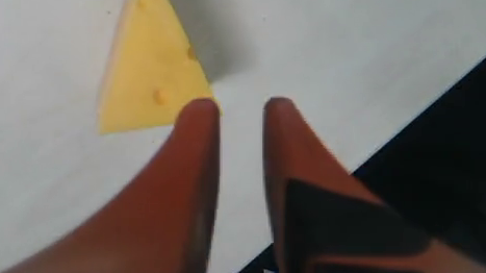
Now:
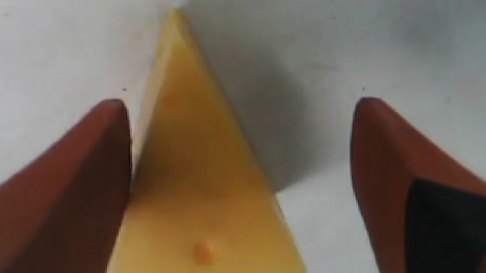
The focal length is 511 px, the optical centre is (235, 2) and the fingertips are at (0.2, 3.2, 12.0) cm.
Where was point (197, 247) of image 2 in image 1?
[156, 92]
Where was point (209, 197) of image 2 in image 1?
[164, 62]
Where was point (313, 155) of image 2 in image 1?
[232, 61]
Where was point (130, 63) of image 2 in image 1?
out of view
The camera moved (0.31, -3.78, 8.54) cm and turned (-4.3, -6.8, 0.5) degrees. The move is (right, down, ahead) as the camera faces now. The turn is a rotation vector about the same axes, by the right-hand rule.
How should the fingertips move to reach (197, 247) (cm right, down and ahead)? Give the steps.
Same point in image 1: (156, 92)
Lens distortion: small
Corrected for the turn = (156, 92) rotated by (4.3, 6.8, -0.5) degrees = (218, 53)
Parallax in y = 53 - 247 = -194 px
Pixels from centre = 53 - 2 = 51 px
Depth = (focal length · move down - pixels from centre · move ahead) / parallax = (511 · (-3.78) - 51 · 8.54) / (-194) = (-1931.58 - 435.54) / (-194) = -2367.12 / (-194) = 12.2 cm
Right of the camera = (x - centre x) · depth / focal length = (197 - 235) · 12.2 / 511 = -0.9 cm
Down from the camera = (y - centre y) · depth / focal length = (247 - 2) · 12.2 / 511 = 5.8 cm
Offset = (right, down, depth) - fingertips = (-0.9, 5.8, 12.2) - (0.2, 3.2, 12.0) = (-1.1, 2.6, 0.2) cm
Between the fingers? no
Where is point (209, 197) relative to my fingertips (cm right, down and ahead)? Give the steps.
Same point in image 1: (164, 62)
Lens distortion: small
Corrected for the turn = (164, 62) rotated by (4.3, 6.8, -0.5) degrees = (226, 23)
Parallax in y = 23 - 197 = -174 px
Pixels from centre = 23 - 2 = 21 px
Depth = (focal length · move down - pixels from centre · move ahead) / parallax = (511 · (-3.78) - 21 · 8.54) / (-174) = (-1931.58 - 179.34) / (-174) = -2110.92 / (-174) = 12.1 cm
Right of the camera = (x - centre x) · depth / focal length = (209 - 235) · 12.1 / 511 = -0.6 cm
Down from the camera = (y - centre y) · depth / focal length = (197 - 2) · 12.1 / 511 = 4.6 cm
Offset = (right, down, depth) - fingertips = (-0.6, 4.6, 12.1) - (0.2, 3.2, 12.0) = (-0.8, 1.4, 0.1) cm
Between the fingers? maybe
